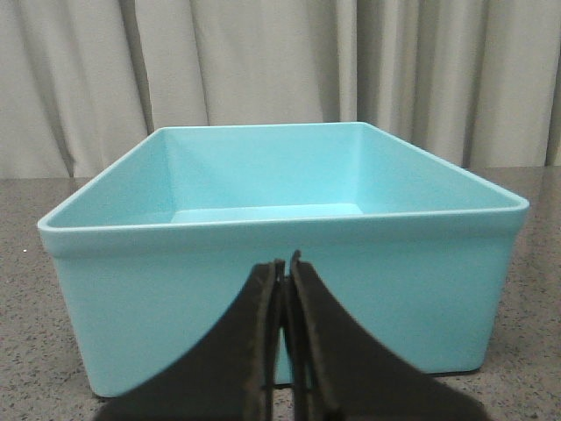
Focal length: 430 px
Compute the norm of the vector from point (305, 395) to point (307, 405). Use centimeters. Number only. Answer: 0.3
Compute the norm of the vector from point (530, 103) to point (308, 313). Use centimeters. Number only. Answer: 71.9
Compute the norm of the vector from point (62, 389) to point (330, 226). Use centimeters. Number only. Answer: 17.5
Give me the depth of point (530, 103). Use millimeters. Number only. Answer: 676
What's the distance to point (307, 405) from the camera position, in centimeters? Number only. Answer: 8.0
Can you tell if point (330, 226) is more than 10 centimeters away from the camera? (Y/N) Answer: Y
